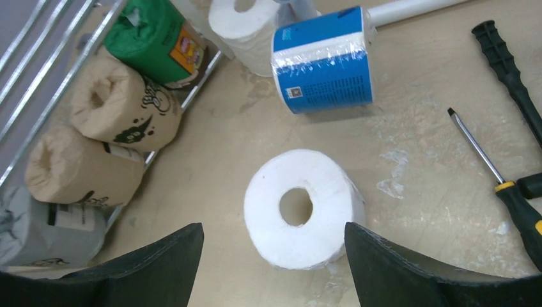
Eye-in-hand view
[INFO] sideways alignment to the green-wrapped roll: 153 mm to the left
[INFO] sideways alignment to the yellow-black screwdriver: 237 mm to the right
[INFO] camera range to the green-wrapped roll: 356 mm
